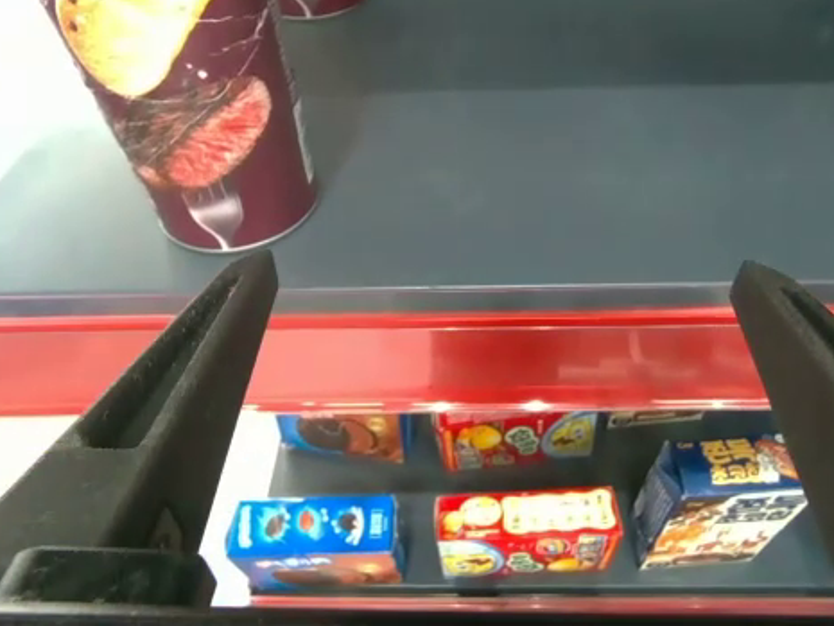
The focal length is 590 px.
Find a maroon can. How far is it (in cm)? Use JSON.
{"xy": [173, 40], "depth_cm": 17.2}
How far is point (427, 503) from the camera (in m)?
0.572
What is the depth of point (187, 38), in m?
0.173
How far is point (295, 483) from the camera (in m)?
0.589
